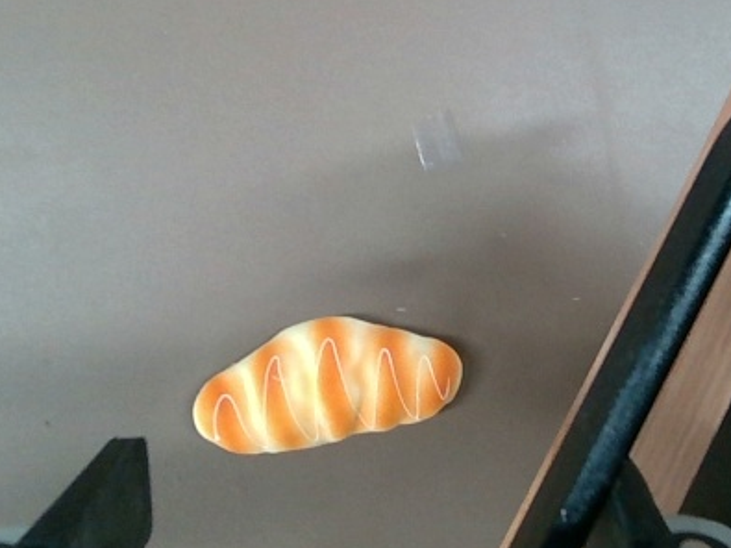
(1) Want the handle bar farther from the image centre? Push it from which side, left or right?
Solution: Left
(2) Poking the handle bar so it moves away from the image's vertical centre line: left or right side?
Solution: Left
